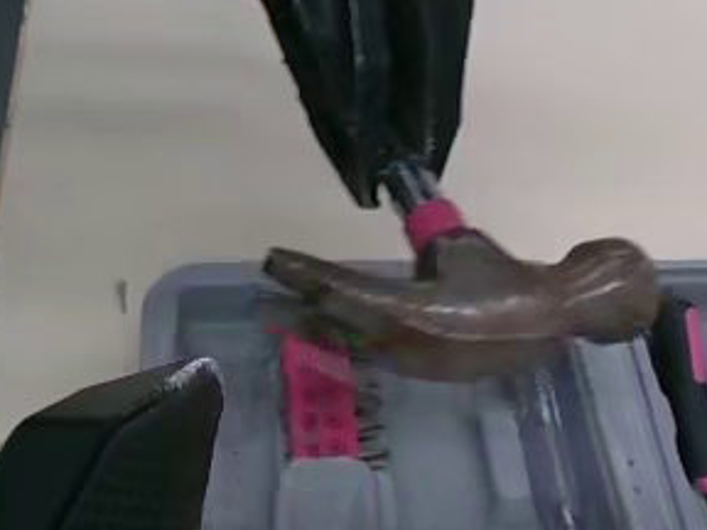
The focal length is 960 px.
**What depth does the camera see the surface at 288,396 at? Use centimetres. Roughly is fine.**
23 cm from the camera.

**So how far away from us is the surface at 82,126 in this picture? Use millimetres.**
313 mm.

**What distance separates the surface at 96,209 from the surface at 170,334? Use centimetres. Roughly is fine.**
7 cm

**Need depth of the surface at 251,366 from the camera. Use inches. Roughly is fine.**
It's 10 in away.

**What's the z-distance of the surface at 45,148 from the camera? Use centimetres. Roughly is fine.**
About 31 cm.

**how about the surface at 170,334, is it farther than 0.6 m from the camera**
Nope.

